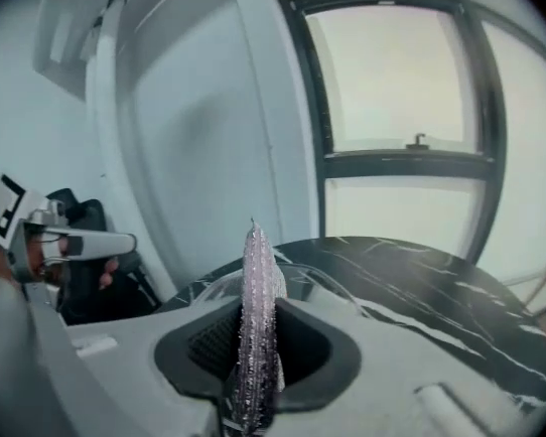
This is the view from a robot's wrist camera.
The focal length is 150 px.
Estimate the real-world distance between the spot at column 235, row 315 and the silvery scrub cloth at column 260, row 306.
1.7 cm.
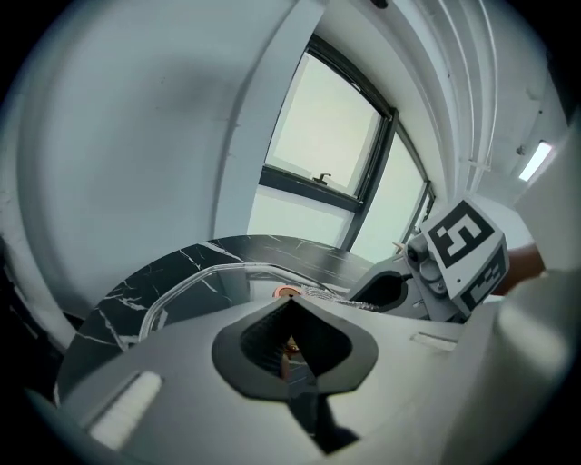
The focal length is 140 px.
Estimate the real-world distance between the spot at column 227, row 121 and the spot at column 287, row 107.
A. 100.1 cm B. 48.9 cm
B
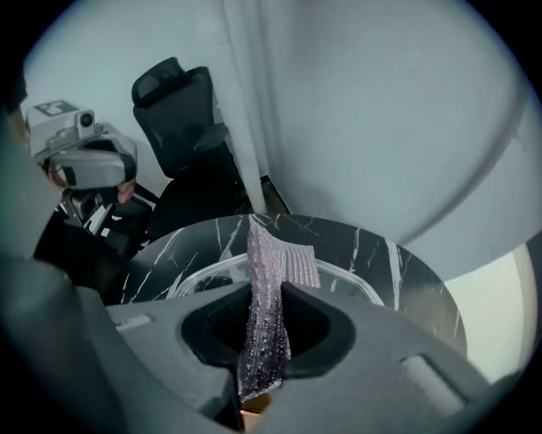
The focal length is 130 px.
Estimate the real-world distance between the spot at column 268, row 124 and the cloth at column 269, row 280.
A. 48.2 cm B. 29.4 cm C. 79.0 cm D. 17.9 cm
C
